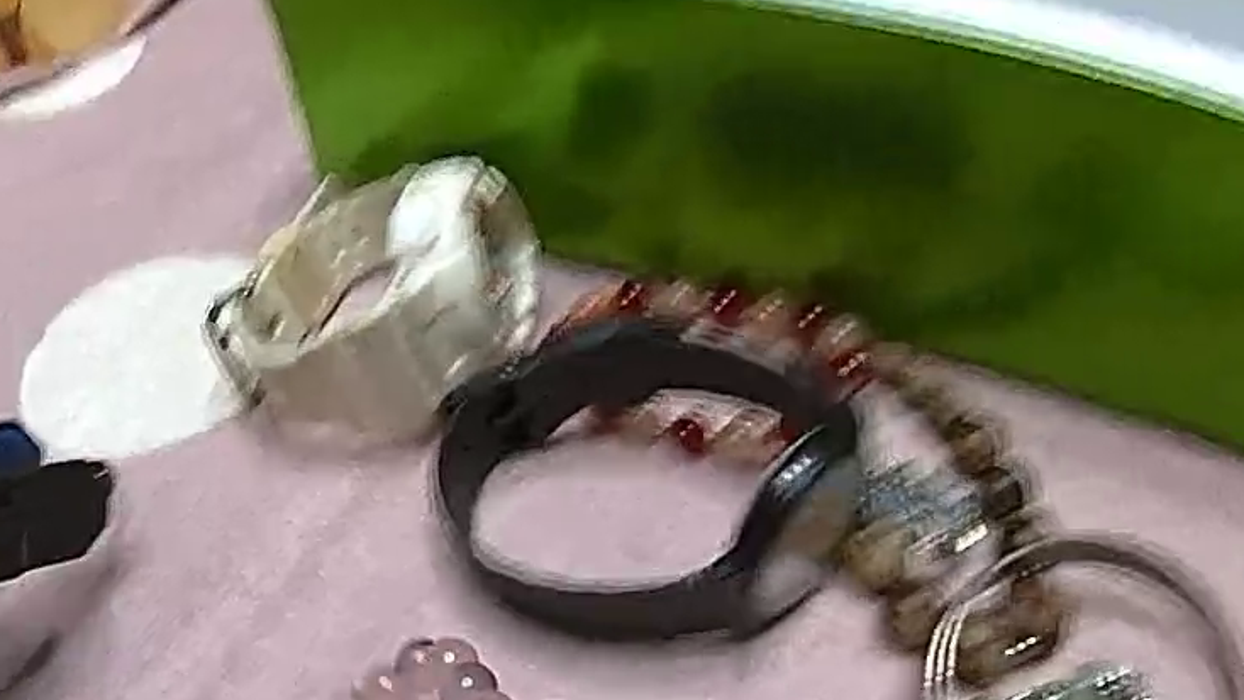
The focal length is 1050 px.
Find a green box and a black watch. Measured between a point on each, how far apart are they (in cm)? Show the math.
Green box: pixel (1121, 121), depth ~ 14.2 cm
Black watch: pixel (509, 411), depth ~ 19.0 cm
Gap across the image ~ 11.1 cm
Depth gap = 19.0 - 14.2 = 4.8 cm
Distance = sqrt(gap across the image**2 + depth gap**2) = sqrt(11.1**2 + 4.8**2) = 12.1 cm
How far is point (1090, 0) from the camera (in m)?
0.291
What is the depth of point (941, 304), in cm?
19.1
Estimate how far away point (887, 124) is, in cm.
16.9
